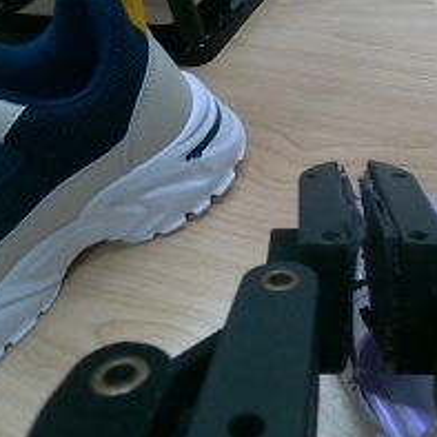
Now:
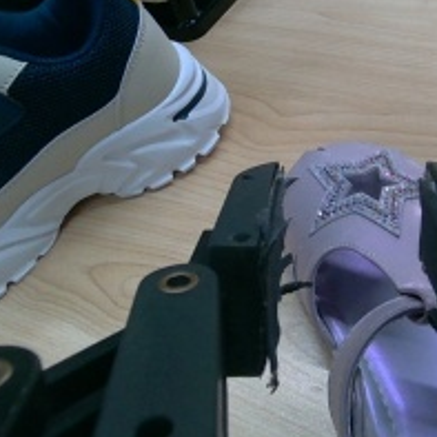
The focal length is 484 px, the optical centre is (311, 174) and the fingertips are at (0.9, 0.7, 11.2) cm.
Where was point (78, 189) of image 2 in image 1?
[83, 238]
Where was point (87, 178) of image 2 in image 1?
[92, 226]
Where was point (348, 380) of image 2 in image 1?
out of view
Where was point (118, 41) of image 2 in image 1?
[127, 78]
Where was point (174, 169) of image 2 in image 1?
[187, 212]
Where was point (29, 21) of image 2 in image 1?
[29, 55]
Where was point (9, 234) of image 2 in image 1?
[7, 291]
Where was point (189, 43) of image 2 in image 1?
[198, 68]
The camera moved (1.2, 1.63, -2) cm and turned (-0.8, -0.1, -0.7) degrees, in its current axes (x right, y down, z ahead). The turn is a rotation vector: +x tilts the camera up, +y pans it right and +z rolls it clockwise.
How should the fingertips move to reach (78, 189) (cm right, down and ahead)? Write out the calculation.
Match in image 1: (83, 238)
Lens distortion: small
With the camera's turn undone = (83, 238) rotated by (0.8, 0.1, 0.7) degrees = (84, 228)
Disparity in y = 228 - 189 = 39 px
Pixels from centre = 228 - 174 = 54 px
Depth = (focal length * move down - pixels from centre * move ahead) / disparity = (484 * 1.63 - 54 * (-2)) / 39 = (788.92 - (-108)) / 39 = 896.92 / 39 = 23.0 cm
Right of the camera = (x - centre x) * depth / focal length = (78 - 311) * 23.0 / 484 = -11.1 cm
Down from the camera = (y - centre y) * depth / focal length = (189 - 174) * 23.0 / 484 = 0.7 cm
Offset = (right, down, depth) - fingertips = (-11.1, 0.7, 23.0) - (0.9, 0.7, 11.2) = (-12.0, 0.0, 11.8) cm
If I closed now, would that point be between the fingertips? no
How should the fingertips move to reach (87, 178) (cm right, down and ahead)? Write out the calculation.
Match in image 1: (92, 226)
Lens distortion: small
With the camera's turn undone = (92, 226) rotated by (0.8, 0.1, 0.7) degrees = (93, 216)
Disparity in y = 216 - 178 = 38 px
Pixels from centre = 216 - 174 = 42 px
Depth = (focal length * move down - pixels from centre * move ahead) / disparity = (484 * 1.63 - 42 * (-2)) / 38 = (788.92 - (-84)) / 38 = 872.92 / 38 = 23.0 cm
Right of the camera = (x - centre x) * depth / focal length = (87 - 311) * 23.0 / 484 = -10.6 cm
Down from the camera = (y - centre y) * depth / focal length = (178 - 174) * 23.0 / 484 = 0.2 cm
Offset = (right, down, depth) - fingertips = (-10.6, 0.2, 23.0) - (0.9, 0.7, 11.2) = (-11.5, -0.5, 11.8) cm
If I closed now, would that point be between the fingertips? no
